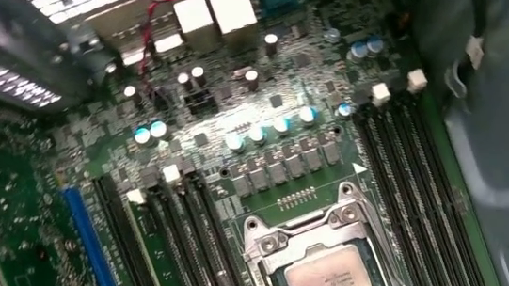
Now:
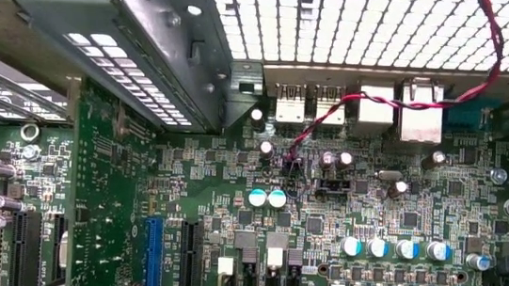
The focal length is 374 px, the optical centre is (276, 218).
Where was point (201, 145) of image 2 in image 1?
[83, 115]
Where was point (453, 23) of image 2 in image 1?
out of view
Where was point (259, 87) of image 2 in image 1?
[95, 41]
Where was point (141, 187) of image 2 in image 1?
[39, 164]
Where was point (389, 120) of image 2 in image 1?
[210, 21]
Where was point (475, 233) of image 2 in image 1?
[334, 90]
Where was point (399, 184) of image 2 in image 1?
[248, 73]
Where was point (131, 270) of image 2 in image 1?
[57, 230]
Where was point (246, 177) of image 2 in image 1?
[129, 125]
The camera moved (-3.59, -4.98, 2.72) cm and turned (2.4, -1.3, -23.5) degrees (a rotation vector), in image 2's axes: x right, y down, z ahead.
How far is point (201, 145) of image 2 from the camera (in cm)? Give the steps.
Match in image 1: (83, 115)
Lens distortion: small
With the camera's turn undone = (83, 115) rotated by (-2.4, 1.3, 23.5) degrees = (148, 67)
Shift in y = 67 - 145 = -78 px
Pixels from centre = 67 - 218 = -151 px
Depth = (focal length * move down - pixels from centre * move ahead) / shift = (374 * (-4.98) - (-151) * 2.72) / (-78) = (-1862.52 - (-410.72)) / (-78) = -1451.8 / (-78) = 18.6 cm
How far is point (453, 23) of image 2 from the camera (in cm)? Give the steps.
Match in image 1: out of view, so can't triangulate
Depth by eye ~ 11.0 cm
